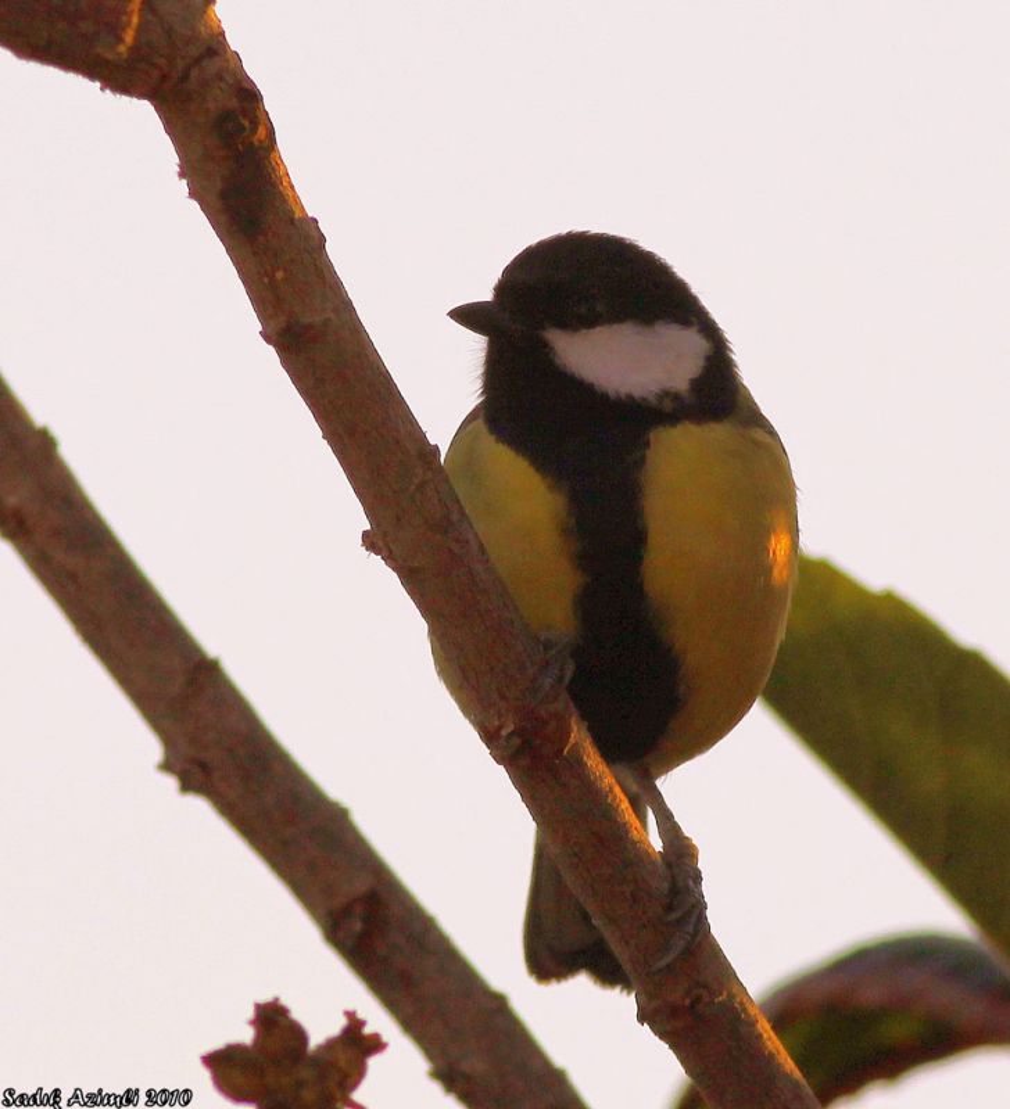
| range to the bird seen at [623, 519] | 37.4 cm |
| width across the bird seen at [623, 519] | 4.9 cm |
